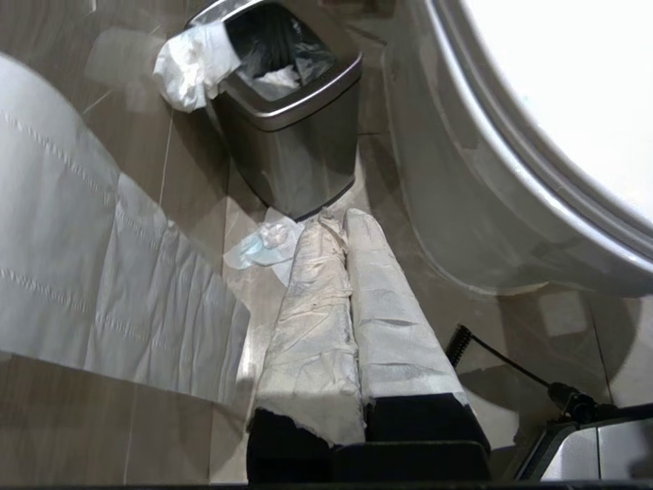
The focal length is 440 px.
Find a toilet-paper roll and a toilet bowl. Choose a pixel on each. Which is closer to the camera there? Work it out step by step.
Toilet-paper roll: at (29, 260), depth ≈ 15.5 cm
Toilet bowl: at (558, 97), depth ≈ 32.7 cm
Compare the depths: 15.5 < 32.7
Closer: toilet-paper roll
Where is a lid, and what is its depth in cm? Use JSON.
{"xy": [610, 72], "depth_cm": 33.3}
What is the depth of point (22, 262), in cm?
15.2
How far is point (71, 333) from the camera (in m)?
0.18
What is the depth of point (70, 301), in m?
0.18
